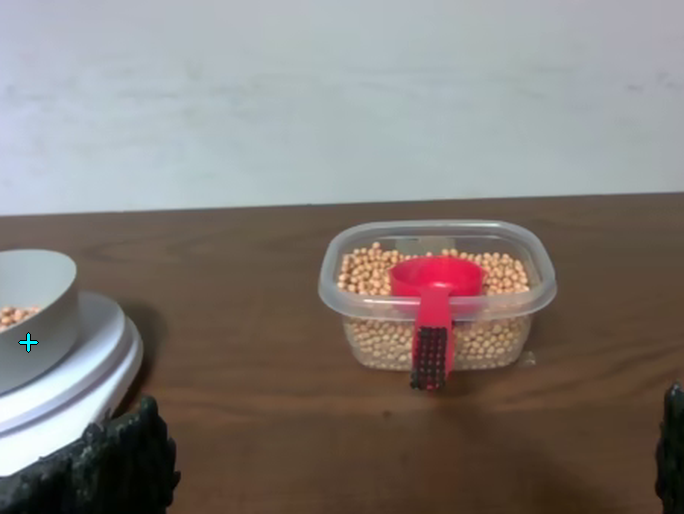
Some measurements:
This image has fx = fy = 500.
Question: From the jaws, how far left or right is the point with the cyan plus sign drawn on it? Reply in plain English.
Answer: The left/right gap between the gripper fingers and the point with the cyan plus sign drawn on it measures 21.9 cm left.

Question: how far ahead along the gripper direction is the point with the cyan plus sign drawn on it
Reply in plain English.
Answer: The forward distance from the fingertips along the gripper's pointing direction to the point with the cyan plus sign drawn on it is 16.7 cm.

